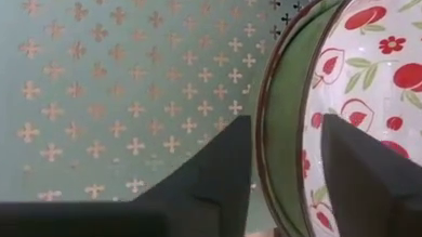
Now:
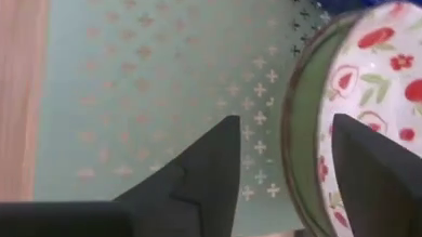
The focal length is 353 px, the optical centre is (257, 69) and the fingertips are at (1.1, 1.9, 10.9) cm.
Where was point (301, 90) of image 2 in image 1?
[281, 77]
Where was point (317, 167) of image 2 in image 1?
[300, 162]
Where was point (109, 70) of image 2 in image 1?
[54, 55]
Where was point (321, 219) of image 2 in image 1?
[299, 219]
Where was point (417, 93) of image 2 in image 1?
[407, 79]
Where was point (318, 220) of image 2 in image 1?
[294, 220]
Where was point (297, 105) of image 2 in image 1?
[276, 95]
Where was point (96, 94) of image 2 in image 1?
[40, 83]
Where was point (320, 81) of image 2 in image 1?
[304, 69]
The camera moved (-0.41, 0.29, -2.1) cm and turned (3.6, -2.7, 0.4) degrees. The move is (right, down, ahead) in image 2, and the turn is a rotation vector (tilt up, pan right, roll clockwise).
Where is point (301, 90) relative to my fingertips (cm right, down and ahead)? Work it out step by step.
In image 1: (281, 77)
Lens distortion: small
Without the rotation = (281, 77) rotated by (-3.6, 2.7, -0.4) degrees = (298, 99)
Disparity in y = 99 − 90 = 9 px, too small to triangulate
Estimated depth ≈ 13.3 cm
Right of the camera = (x − centre x) × depth / focal length = (301 − 257) × 13.3 / 353 = 1.7 cm
Down from the camera = (y − centre y) × depth / focal length = (90 − 69) × 13.3 / 353 = 0.8 cm
From the fingertips = (right, down, depth) − fingertips = (1.7, 0.8, 13.3) − (1.1, 1.9, 10.9) = (0.6, -1.1, 2.4) cm
Would the fingertips close on that exact spot? no
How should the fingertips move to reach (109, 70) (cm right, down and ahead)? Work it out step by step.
In image 1: (54, 55)
Lens distortion: small
Without the rotation = (54, 55) rotated by (-3.6, 2.7, -0.4) degrees = (76, 79)
Disparity in x = 76 − 109 = -33 px
Pixels from centre = 76 − 257 = -181 px
Depth = (focal length × move right − pixels from centre × move ahead) / disparity = (353 × (-0.41) − (-181) × (-2.1)) / (-33) = (-144.73 − 380.1) / (-33) = -524.83 / (-33) = 15.9 cm
Right of the camera = (x − centre x) × depth / focal length = (109 − 257) × 15.9 / 353 = -6.7 cm
Down from the camera = (y − centre y) × depth / focal length = (70 − 69) × 15.9 / 353 = 0.0 cm
From the fingertips = (right, down, depth) − fingertips = (-6.7, 0.0, 15.9) − (1.1, 1.9, 10.9) = (-7.8, -1.9, 5.0) cm
Would the fingertips close on that exact spot? no
